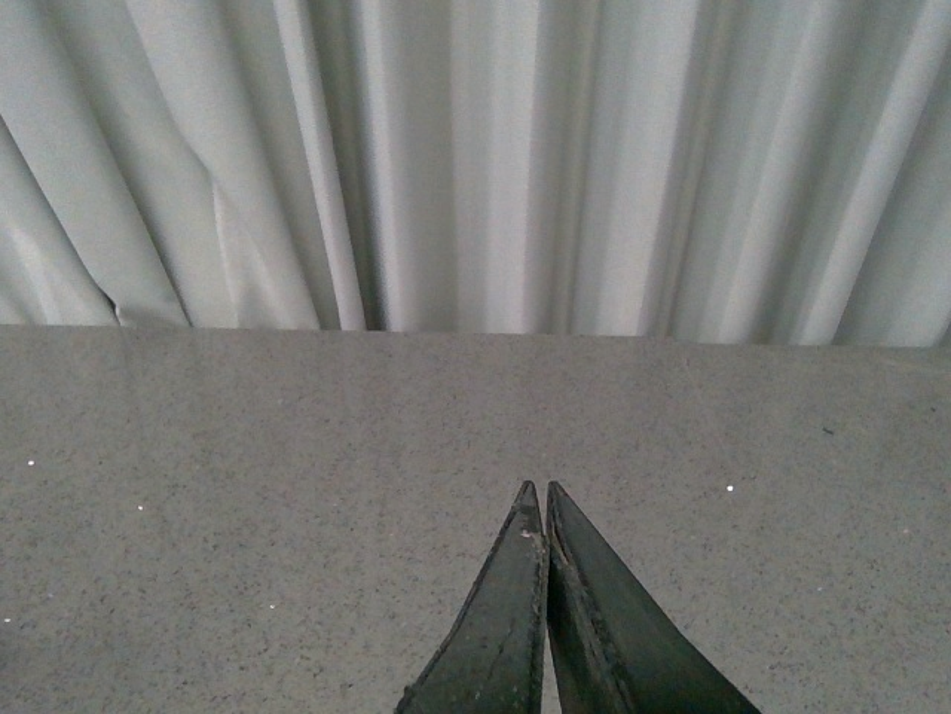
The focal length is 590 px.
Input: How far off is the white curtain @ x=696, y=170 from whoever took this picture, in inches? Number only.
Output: 24.4
